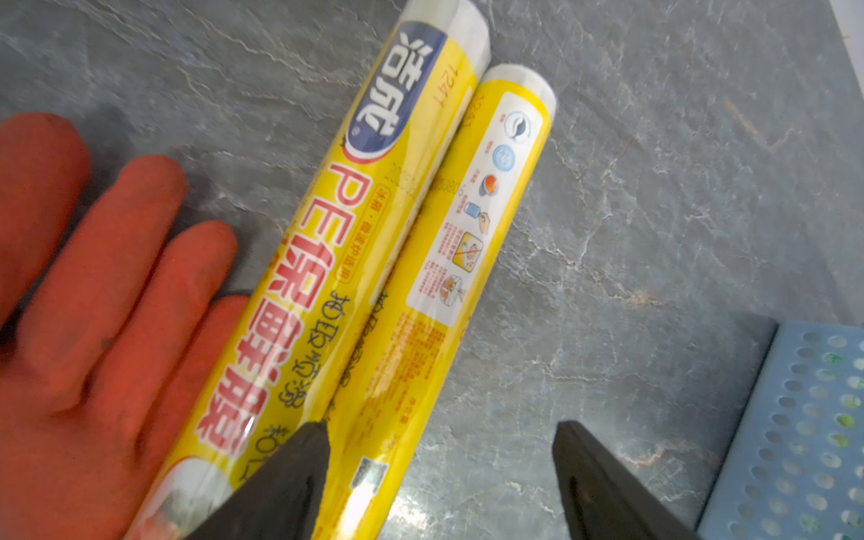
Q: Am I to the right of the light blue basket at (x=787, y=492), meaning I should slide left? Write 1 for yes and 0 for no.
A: 0
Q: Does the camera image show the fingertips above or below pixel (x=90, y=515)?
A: In the camera image, the fingertips are above pixel (x=90, y=515).
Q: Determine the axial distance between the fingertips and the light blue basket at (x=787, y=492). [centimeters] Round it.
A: 6 centimetres ahead.
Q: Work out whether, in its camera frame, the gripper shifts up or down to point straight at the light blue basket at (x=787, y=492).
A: Down from the camera's view.
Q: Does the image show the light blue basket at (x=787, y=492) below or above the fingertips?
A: In the image, the light blue basket at (x=787, y=492) is below the fingertips.
